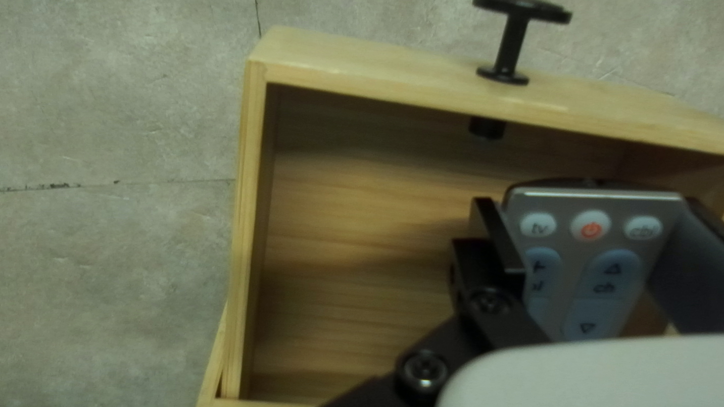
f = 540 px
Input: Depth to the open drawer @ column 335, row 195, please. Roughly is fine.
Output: about 23 cm
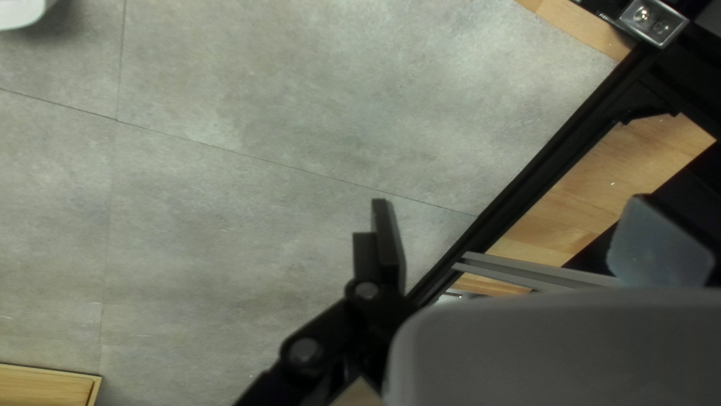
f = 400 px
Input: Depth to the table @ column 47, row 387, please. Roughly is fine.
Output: about 47 cm
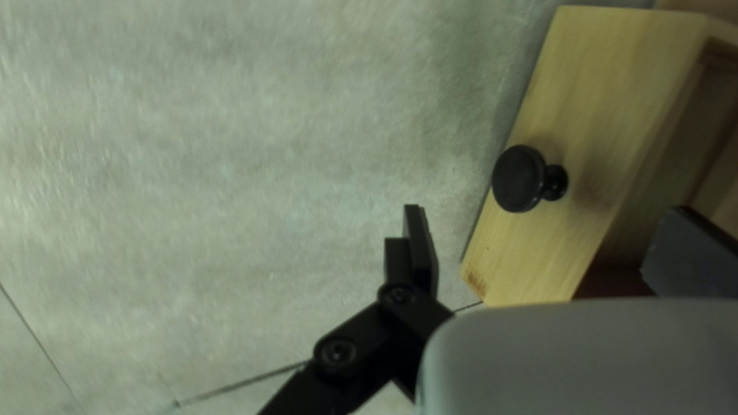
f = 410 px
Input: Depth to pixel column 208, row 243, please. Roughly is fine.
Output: about 20 cm
